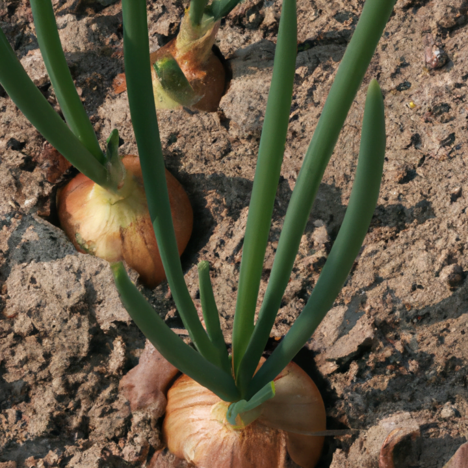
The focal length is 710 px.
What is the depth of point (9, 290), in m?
0.367
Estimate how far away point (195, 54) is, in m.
0.421
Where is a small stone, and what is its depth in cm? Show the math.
Position in the image: (434, 53)
Opposite edges: (426, 34), (439, 67)
Span in the image = √((439 - 426)² + (67 - 34)²) = 35 px
Actual span ≈ 2.0 cm
Distance from the camera = focal length · actual span / span in the image = 710 · 2.0 / 35 = 40.6 cm
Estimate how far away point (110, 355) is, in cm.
35.7
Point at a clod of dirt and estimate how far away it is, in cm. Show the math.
Position in the image: (149, 382)
Opposite edges: (142, 409), (156, 349)
Span in the image = √((156 - 142)² + (409 - 349)²) = 62 px
Actual span ≈ 2.9 cm
Distance from the camera = focal length · actual span / span in the image = 710 · 2.9 / 62 = 33.2 cm
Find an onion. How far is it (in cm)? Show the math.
Position in the image: (122, 221)
Opposite edges: (57, 203), (188, 238)
Span in the image = √((188 - 57)² + (238 - 203)²) = 136 px
Actual span ≈ 7.2 cm
Distance from the camera = focal length · actual span / span in the image = 710 · 7.2 / 136 = 37.6 cm
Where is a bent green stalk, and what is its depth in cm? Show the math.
Position in the image: (341, 244)
Opposite edges: (250, 396), (380, 91)
Span in the image = √((380 - 250)² + (396 - 91)²) = 332 px
Actual span ≈ 12.5 cm
Distance from the camera = focal length · actual span / span in the image = 710 · 12.5 / 332 = 26.7 cm
